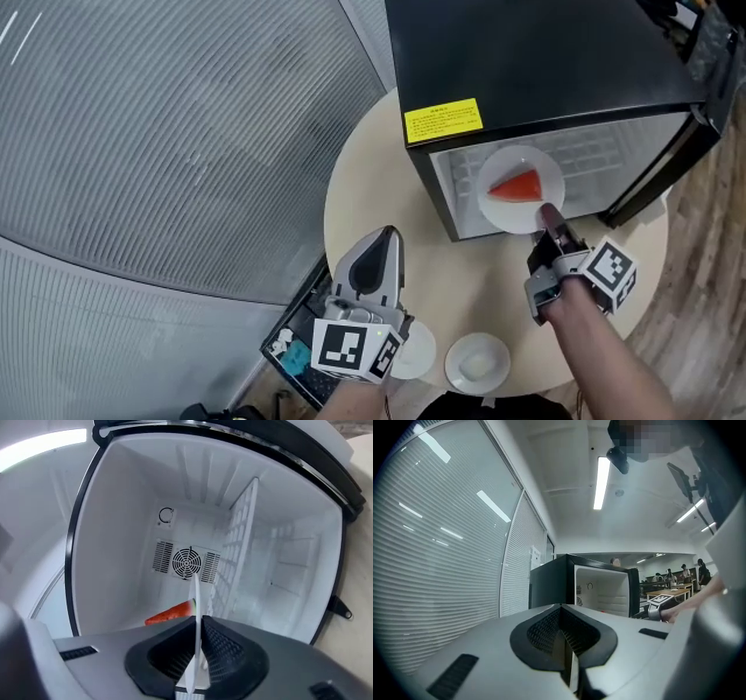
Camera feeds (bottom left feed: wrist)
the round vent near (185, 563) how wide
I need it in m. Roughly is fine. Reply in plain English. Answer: Around 0.08 m, I'd say.
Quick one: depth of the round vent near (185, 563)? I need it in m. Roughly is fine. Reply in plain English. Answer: Close to 0.32 m.
